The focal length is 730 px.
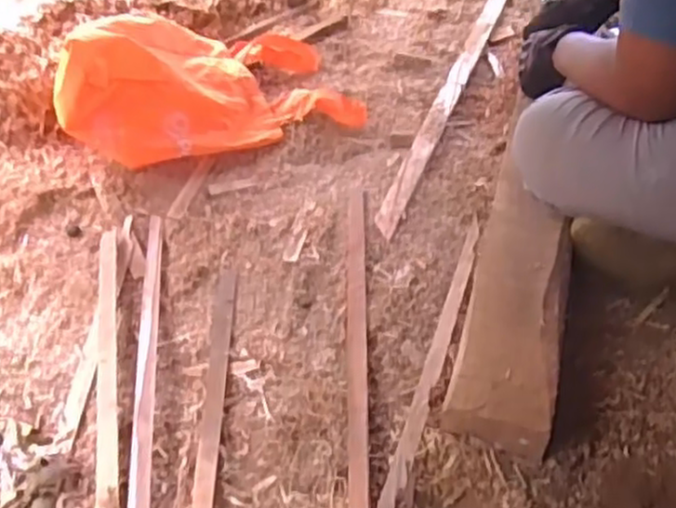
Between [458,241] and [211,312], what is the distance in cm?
37.3

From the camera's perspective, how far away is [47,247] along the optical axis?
3.700ft

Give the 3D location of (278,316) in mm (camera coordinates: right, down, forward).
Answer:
(-81, 87, 1013)

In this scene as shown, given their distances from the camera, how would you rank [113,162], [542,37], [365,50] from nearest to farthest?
[542,37] < [113,162] < [365,50]

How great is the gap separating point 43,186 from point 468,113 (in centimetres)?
72.5

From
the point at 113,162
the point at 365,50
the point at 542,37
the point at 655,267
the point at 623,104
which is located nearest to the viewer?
the point at 623,104

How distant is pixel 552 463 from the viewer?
814 mm

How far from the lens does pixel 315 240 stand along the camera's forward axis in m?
1.108

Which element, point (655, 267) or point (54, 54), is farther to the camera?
point (54, 54)

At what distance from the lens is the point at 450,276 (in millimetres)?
1027

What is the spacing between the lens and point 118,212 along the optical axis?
1181 millimetres

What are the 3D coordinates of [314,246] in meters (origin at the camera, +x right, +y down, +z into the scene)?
(-0.034, -0.011, 1.100)

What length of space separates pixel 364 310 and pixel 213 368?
213 millimetres

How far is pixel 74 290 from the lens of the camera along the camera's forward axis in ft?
3.516

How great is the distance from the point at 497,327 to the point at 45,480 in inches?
21.95

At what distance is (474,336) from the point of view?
0.877 metres

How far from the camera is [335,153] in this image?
128.8 centimetres

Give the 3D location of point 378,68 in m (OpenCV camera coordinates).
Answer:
(0.081, -0.364, 1.453)

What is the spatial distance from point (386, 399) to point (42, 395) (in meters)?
0.440

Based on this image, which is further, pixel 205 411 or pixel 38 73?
pixel 38 73

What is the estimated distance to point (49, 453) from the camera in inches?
34.61

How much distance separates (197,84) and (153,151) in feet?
0.452

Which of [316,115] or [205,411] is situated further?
[316,115]
